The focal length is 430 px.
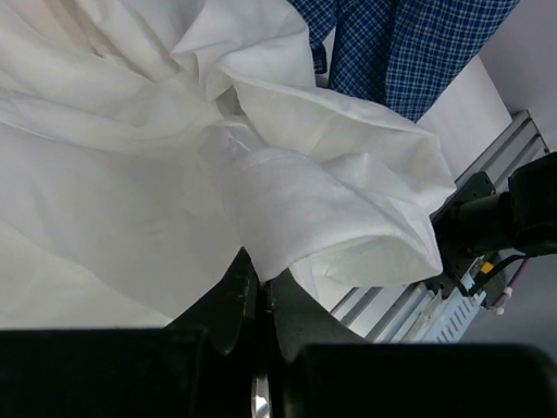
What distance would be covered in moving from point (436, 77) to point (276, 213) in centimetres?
27.9

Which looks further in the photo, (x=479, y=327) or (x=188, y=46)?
(x=479, y=327)

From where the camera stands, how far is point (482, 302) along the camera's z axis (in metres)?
0.521

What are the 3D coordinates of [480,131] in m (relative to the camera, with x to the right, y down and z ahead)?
(0.285, -0.110, 0.610)

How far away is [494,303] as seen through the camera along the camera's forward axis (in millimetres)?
531

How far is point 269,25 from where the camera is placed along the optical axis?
33.8 centimetres

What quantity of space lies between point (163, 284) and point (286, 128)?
0.132m

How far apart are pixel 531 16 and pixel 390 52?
422 millimetres

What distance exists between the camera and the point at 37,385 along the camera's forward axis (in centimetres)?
3.2

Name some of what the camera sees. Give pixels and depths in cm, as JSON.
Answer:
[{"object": "white cloth", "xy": [121, 157], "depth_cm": 27.3}]

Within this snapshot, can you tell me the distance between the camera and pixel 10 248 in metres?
0.228

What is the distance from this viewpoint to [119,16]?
299mm

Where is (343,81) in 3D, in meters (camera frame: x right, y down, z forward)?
(0.058, -0.116, 0.387)

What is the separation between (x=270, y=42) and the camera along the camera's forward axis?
0.317 m

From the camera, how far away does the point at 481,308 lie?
51.5cm

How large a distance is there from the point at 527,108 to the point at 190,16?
59.9 cm

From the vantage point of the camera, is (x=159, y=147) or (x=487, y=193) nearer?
(x=159, y=147)
